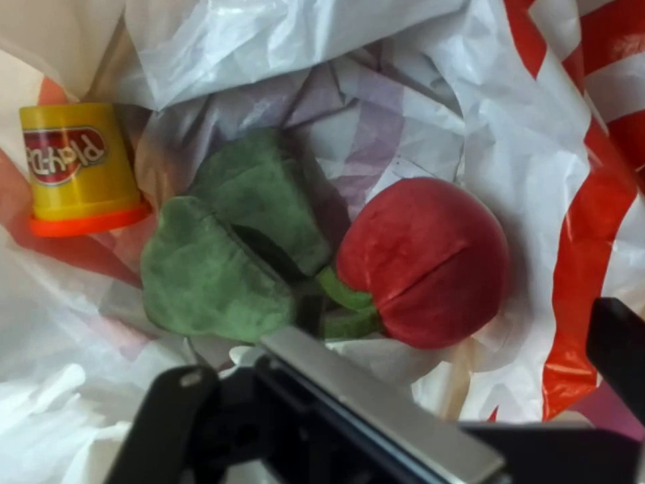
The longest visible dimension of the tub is 2.2 inches.
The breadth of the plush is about 2.6 inches.
